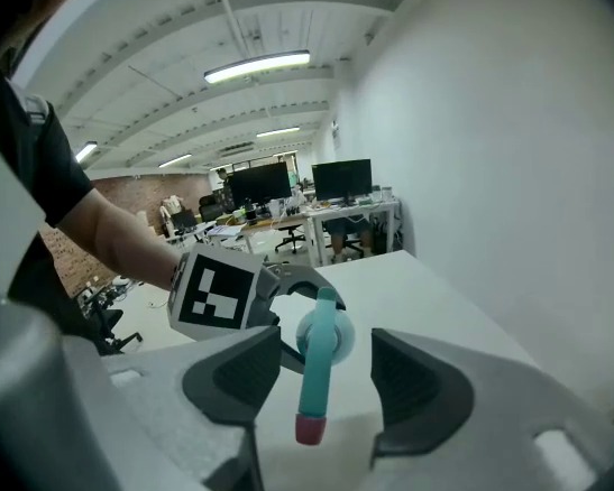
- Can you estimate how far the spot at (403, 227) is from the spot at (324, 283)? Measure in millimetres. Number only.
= 1758
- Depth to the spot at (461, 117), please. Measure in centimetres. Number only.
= 62.2
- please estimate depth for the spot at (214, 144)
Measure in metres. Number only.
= 4.434
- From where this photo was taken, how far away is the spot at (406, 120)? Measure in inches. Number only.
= 44.3
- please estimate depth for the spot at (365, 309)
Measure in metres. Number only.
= 0.404
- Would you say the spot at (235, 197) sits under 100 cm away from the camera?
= No
